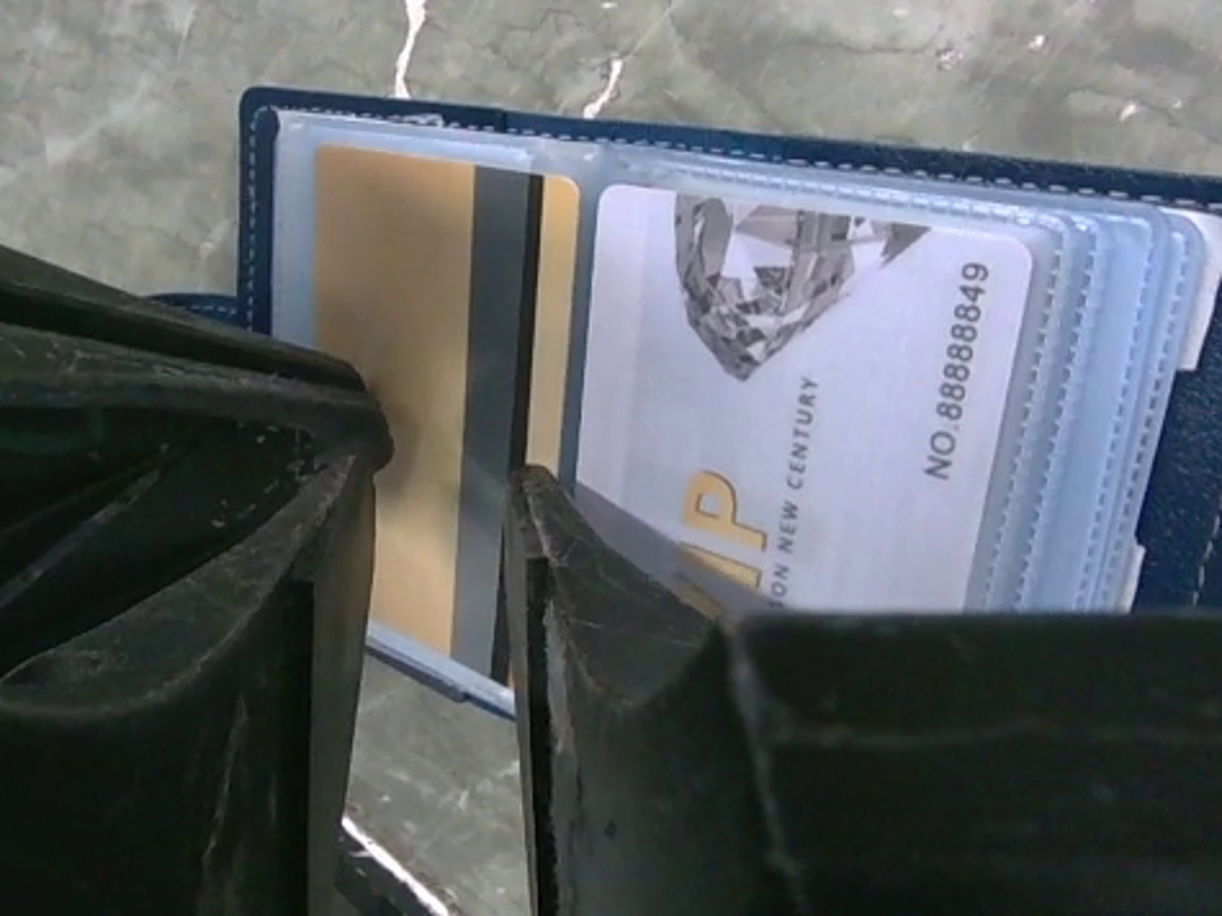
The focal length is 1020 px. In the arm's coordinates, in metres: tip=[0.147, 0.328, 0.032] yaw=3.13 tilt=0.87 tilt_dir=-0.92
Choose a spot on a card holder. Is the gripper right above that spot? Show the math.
Card holder: at (1220, 430)
Spot straight below the gripper: (498, 455)
Offset right in the picture ≈ 0.090 m
Offset up in the picture ≈ 0.021 m
Picture right, in the arm's axes = (cos(yaw), sin(yaw)) = (cos(3.13), sin(3.13)) = (-1.000, 0.012)
Picture up, in the arm's axes = (-sin(yaw), cos(yaw)) = (-0.012, -1.000)
Move = offset right * picture right + offset up * picture up = 0.090 * (-1.000, 0.012) + 0.021 * (-0.012, -1.000) = (-0.090, -0.020) m
New position = tip + move = (0.147, 0.328) + (-0.090, -0.020) = (0.057, 0.308) m
Distance to move = sqrt((-0.090)^2 + (-0.020)^2) = 0.092 m
Lined up (within 0.02 m)? 0.092 >= 0.02, so no
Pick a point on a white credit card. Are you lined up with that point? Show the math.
White credit card: at (798, 369)
Spot straight below the gripper: (498, 455)
Offset right in the picture ≈ 0.048 m
Offset up in the picture ≈ 0.023 m
Picture right, in the arm's axes = (cos(yaw), sin(yaw)) = (cos(3.13), sin(3.13)) = (-1.000, 0.012)
Picture up, in the arm's axes = (-sin(yaw), cos(yaw)) = (-0.012, -1.000)
Move = offset right * picture right + offset up * picture up = 0.048 * (-1.000, 0.012) + 0.023 * (-0.012, -1.000) = (-0.048, -0.022) m
New position = tip + move = (0.147, 0.328) + (-0.048, -0.022) = (0.099, 0.306) m
Distance to move = sqrt((-0.048)^2 + (-0.022)^2) = 0.053 m
Lined up (within 0.02 m)? 0.053 >= 0.02, so no
